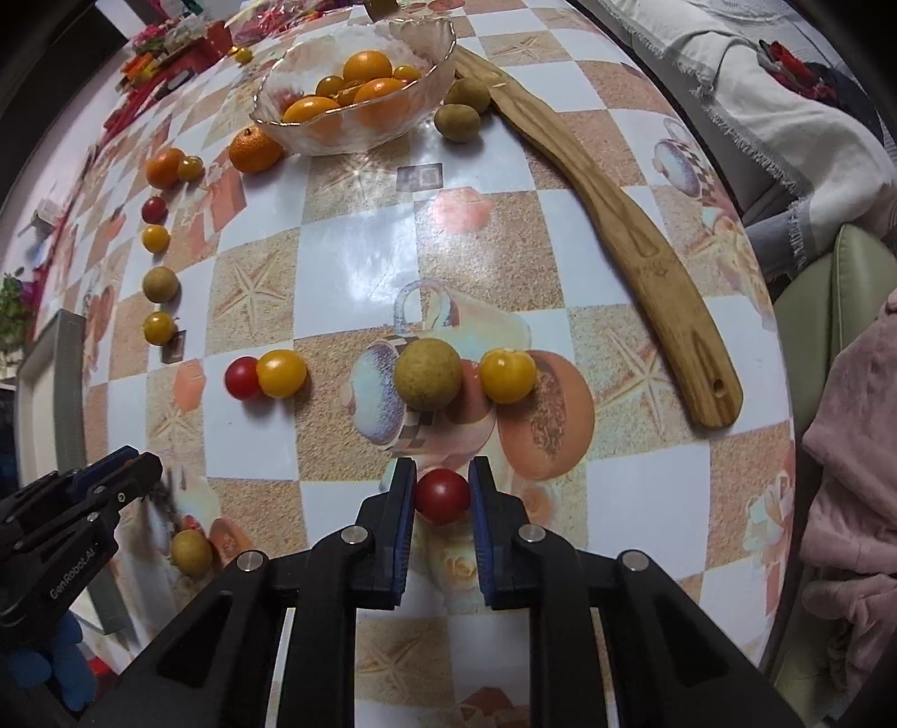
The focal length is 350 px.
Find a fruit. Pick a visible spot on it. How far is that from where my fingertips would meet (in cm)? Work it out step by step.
Where the fingertips would meet: pixel (442, 477), depth ≈ 12.9 cm
Fruit: pixel (428, 375), depth ≈ 12.0 cm
Forward = object depth − fingertip depth = 12.0 − 12.9 = -0.9 cm
Right of the fingertips ≈ -0.5 cm
Down from the fingertips ≈ -3.9 cm
Total distance = √(forward² + right² + down²) = √((-0.9)² + (-0.5)² + (-3.9)²) = 4.0 cm
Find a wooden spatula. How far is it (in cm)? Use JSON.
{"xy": [659, 279], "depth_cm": 12.4}
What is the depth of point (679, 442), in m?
0.124
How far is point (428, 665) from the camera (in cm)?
12.4
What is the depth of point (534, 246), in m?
0.145
